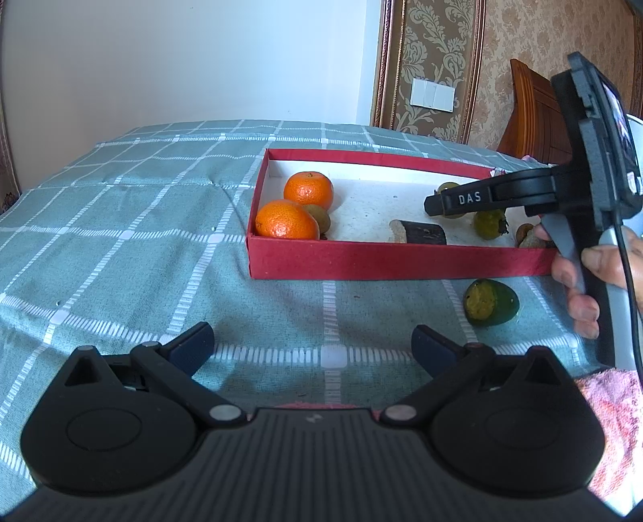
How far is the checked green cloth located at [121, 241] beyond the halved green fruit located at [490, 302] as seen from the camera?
6.0cm

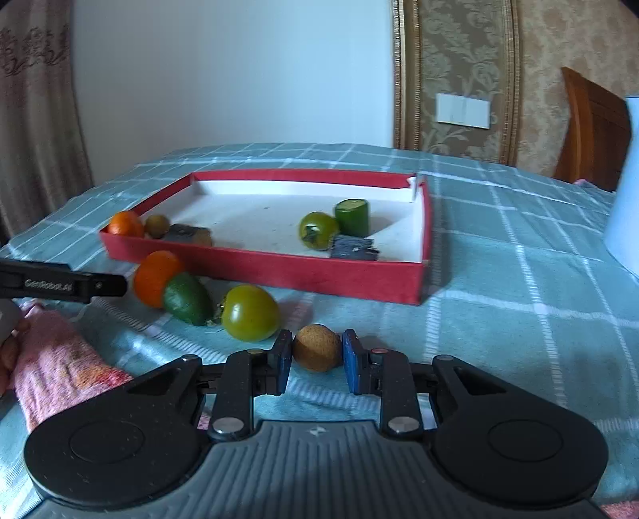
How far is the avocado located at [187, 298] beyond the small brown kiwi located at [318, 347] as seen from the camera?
5.1cm

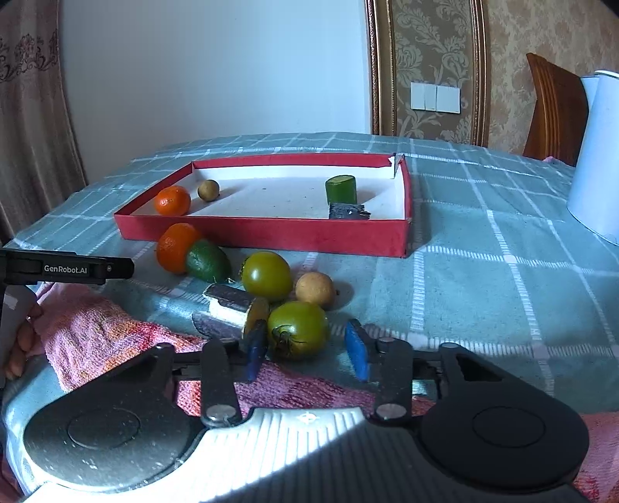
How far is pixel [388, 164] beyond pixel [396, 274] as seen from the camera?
14.7cm

